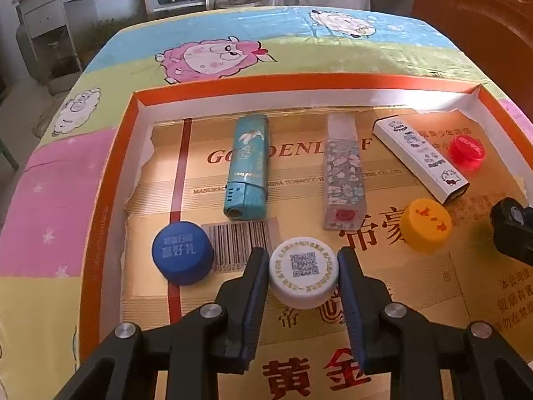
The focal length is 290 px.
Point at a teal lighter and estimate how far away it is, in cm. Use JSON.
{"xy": [245, 195], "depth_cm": 14.6}
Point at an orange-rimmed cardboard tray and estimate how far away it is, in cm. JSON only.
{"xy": [167, 167], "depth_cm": 17.3}
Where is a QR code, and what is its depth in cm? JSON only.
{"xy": [303, 263], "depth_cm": 11.5}
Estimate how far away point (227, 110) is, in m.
0.203
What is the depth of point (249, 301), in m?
0.082
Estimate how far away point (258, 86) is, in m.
0.195
